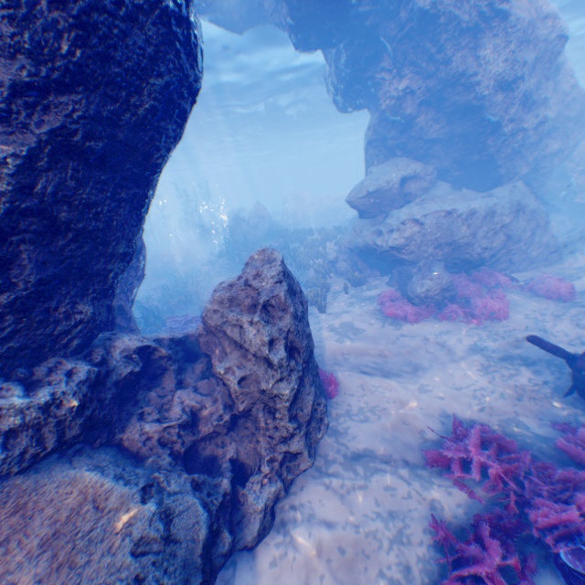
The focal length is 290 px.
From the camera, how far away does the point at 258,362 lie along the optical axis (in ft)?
15.9

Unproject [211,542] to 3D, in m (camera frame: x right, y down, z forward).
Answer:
(-1.04, 3.21, 3.76)

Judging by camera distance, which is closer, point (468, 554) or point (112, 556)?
point (112, 556)

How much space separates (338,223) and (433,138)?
17.1m

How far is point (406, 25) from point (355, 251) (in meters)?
8.38

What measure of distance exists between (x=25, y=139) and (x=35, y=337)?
2390mm

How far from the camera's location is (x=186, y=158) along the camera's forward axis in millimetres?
44500

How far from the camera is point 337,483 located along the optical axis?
5324 mm

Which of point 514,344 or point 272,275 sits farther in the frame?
point 514,344

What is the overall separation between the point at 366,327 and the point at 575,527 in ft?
21.7

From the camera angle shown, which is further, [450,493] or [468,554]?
[450,493]

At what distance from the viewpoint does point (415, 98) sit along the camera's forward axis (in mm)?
11562

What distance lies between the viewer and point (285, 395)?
4691mm

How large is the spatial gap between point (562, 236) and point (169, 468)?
69.1 feet

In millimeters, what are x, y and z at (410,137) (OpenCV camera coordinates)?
(5207, -6816, 12867)

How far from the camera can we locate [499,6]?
9.15 m

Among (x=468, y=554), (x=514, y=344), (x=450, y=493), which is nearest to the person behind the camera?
(x=468, y=554)

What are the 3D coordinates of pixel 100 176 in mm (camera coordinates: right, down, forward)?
(-2549, -1532, 3875)

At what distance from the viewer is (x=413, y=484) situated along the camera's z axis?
5332mm

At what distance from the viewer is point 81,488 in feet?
11.9

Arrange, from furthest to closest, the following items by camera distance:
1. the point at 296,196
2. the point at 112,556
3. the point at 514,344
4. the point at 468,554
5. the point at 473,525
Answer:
the point at 296,196 → the point at 514,344 → the point at 473,525 → the point at 468,554 → the point at 112,556

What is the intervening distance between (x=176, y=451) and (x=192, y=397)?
905 mm

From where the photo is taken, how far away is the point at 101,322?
4.60m
